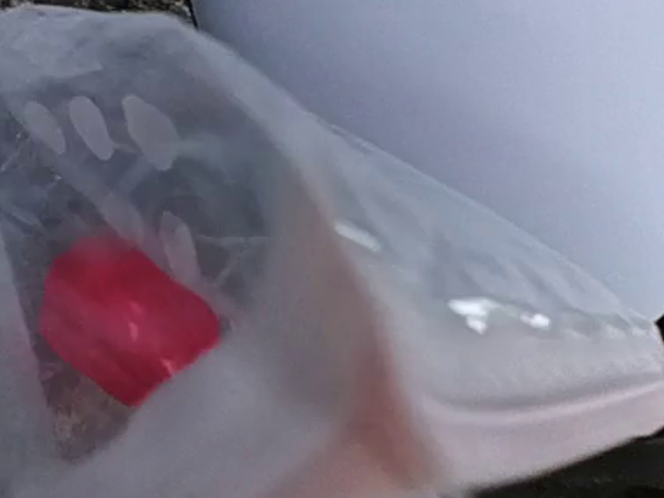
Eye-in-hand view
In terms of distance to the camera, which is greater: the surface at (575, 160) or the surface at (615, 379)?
The surface at (575, 160).
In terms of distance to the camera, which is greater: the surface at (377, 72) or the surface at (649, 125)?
The surface at (377, 72).
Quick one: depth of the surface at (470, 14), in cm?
~52.5 centimeters.
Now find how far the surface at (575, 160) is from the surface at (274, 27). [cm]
~32.8 centimeters.
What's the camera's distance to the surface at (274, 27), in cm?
~59.7 centimeters.
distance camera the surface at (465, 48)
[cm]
~53.1 centimeters.
